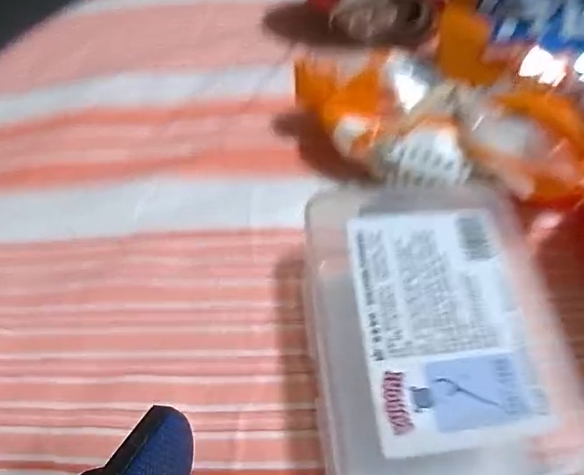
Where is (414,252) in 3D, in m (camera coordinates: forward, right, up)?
(0.121, 0.027, -0.003)

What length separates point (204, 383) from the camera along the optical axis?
0.133m

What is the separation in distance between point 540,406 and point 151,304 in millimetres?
104

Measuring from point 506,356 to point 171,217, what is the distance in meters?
0.110

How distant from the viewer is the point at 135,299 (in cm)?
15.1

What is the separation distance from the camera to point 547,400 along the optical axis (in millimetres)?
95

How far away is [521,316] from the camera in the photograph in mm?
108

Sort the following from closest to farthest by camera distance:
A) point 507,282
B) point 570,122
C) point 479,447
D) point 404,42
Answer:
1. point 479,447
2. point 507,282
3. point 570,122
4. point 404,42

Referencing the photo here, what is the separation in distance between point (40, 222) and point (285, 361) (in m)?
0.102

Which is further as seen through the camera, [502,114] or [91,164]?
[91,164]

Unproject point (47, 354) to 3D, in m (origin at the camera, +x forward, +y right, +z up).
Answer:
(0.141, -0.071, -0.031)

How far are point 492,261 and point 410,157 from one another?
0.147ft

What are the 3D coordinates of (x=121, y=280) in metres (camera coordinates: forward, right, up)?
(0.156, -0.051, -0.012)

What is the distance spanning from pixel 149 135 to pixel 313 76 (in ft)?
0.225

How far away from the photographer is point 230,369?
13.5 centimetres

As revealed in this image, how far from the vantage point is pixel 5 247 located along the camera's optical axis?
0.555 feet

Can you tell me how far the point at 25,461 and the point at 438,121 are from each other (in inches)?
5.77

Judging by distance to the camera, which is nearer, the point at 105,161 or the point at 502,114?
the point at 502,114

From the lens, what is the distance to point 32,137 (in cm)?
20.8

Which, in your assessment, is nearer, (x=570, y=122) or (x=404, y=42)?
(x=570, y=122)

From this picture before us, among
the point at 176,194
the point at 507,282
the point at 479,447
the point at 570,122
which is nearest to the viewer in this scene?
the point at 479,447

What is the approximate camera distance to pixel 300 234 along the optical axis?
0.162 metres

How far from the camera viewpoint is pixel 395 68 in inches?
6.41
